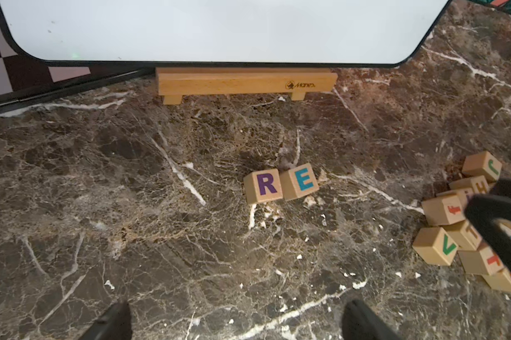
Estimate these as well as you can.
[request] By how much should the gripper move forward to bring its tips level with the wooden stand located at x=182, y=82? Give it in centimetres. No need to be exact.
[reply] That'd be 19cm.
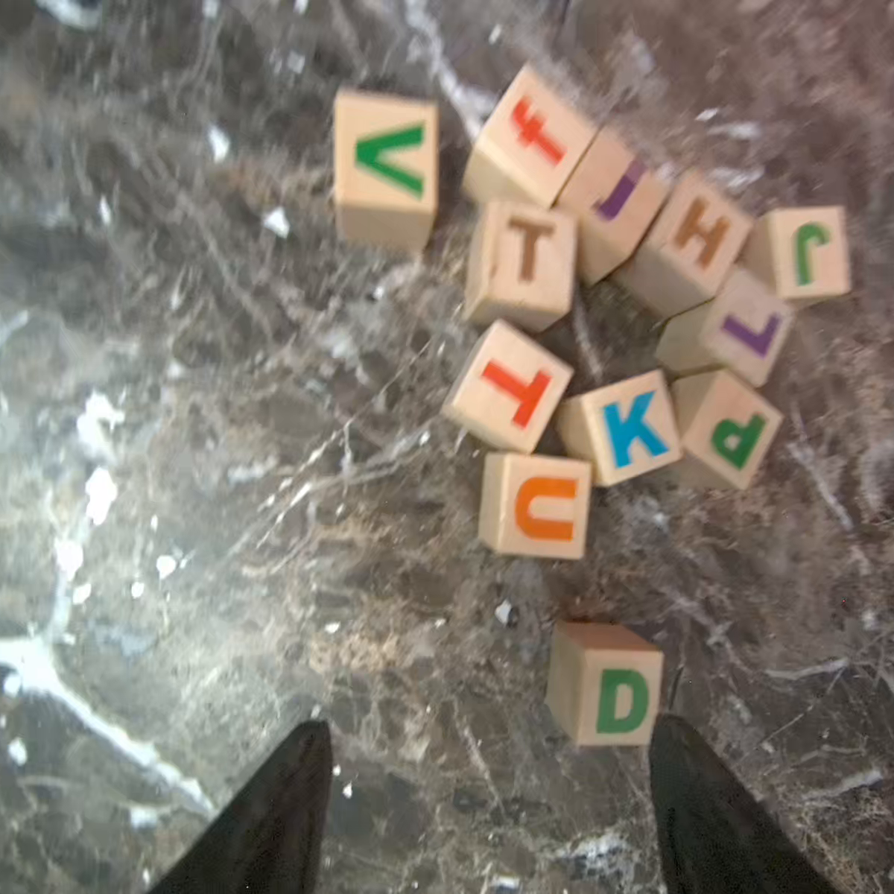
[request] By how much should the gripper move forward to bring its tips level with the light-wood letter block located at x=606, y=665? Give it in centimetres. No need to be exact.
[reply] That'd be 6cm.
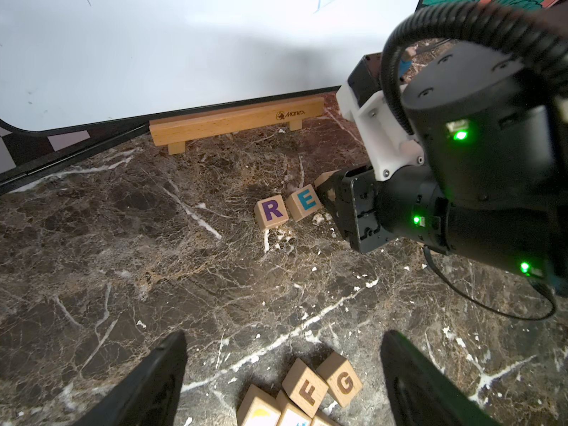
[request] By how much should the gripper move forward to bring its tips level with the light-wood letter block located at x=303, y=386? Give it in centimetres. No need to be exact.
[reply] That'd be 7cm.
